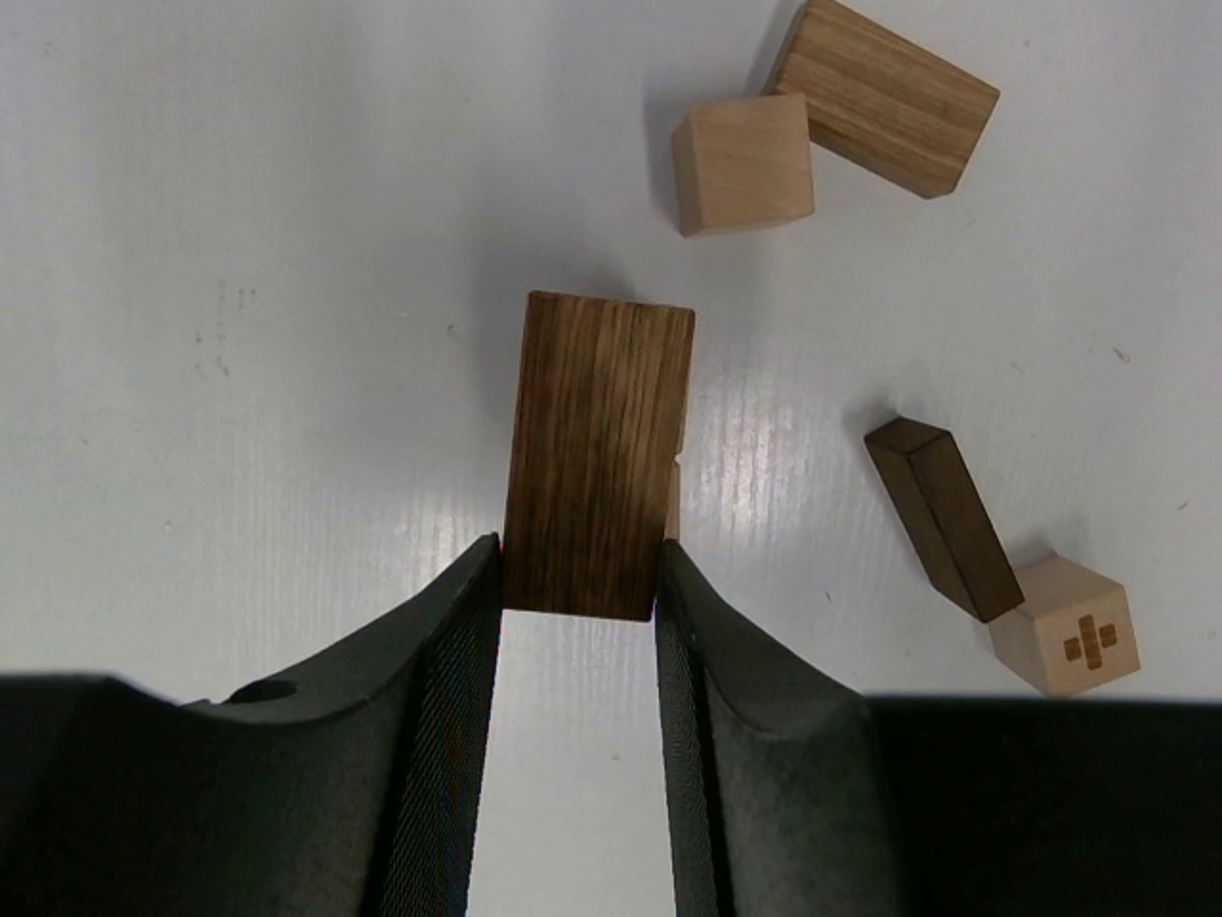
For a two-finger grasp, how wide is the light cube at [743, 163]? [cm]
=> around 3.5 cm
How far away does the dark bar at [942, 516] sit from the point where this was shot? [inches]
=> around 8.3 in
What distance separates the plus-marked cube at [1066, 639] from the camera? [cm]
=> around 22.2 cm
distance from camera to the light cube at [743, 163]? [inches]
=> around 7.3 in
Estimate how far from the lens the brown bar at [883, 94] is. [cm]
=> around 20.0 cm
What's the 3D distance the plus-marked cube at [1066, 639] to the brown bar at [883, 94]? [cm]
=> around 16.6 cm
